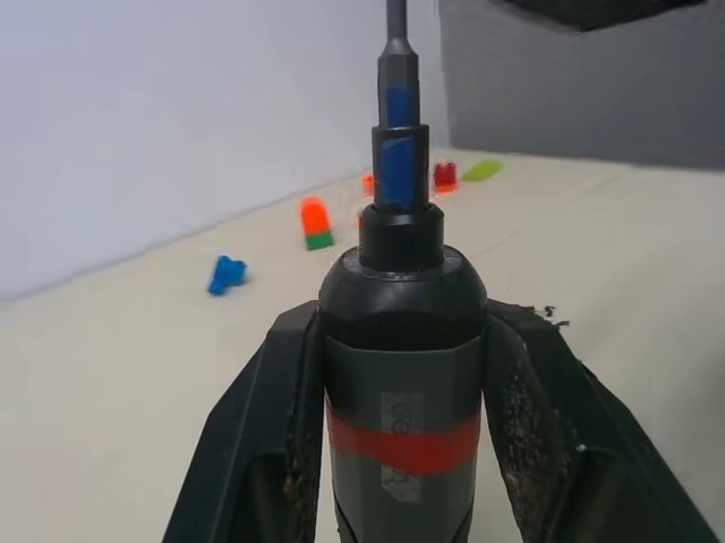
Q: Along the viewing direction, how far away is the spot at pixel (364, 316) in centimetres? No need to be exact.
A: About 8 cm.
Q: From where the camera stands, is the spot at pixel (534, 367) or the spot at pixel (449, 496) closer?
A: The spot at pixel (534, 367) is closer to the camera.
Q: Pick the farther one: the spot at pixel (534, 328) or the spot at pixel (104, 267).
A: My answer is the spot at pixel (104, 267).
Q: Camera distance of the spot at pixel (525, 381) in centimetres? No need to be exact.
A: I'd estimate 7 cm.
Q: How far into the scene is the spot at pixel (411, 191), counting from the camera in centimetres? No need to be exact.
A: Close to 8 cm.
